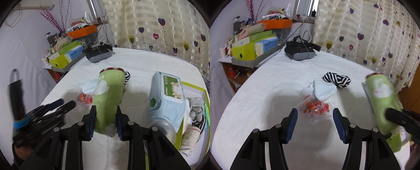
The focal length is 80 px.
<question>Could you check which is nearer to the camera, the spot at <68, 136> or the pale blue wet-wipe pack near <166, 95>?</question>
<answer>The spot at <68, 136> is closer to the camera.</answer>
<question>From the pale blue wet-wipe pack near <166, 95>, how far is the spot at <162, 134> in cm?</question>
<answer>11.2 centimeters or so.</answer>
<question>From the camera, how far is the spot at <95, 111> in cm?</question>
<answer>The spot at <95, 111> sits about 10.5 centimeters away.</answer>
